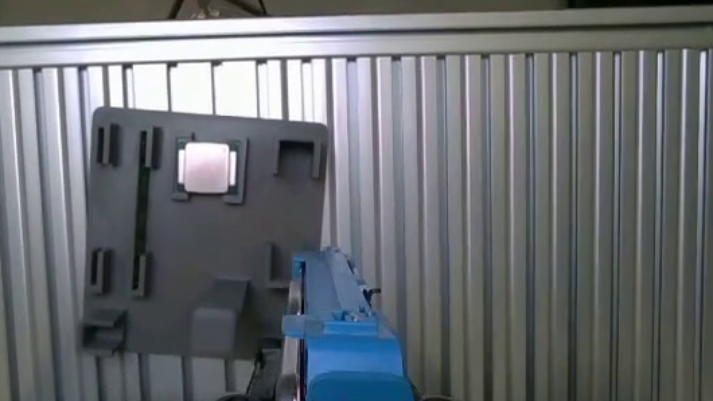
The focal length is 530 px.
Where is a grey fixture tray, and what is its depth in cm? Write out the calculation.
Pixel: (205, 205)
Opposite edges: (87, 230), (318, 245)
Span in the image = √((318 - 87)² + (245 - 230)²) = 231 px
Real span ≈ 20.5 cm
Distance = focal length · real span / span in the image = 530 · 20.5 / 231 = 47.0 cm
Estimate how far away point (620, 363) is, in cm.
48.7
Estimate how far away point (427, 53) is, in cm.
46.7
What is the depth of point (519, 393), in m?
0.486
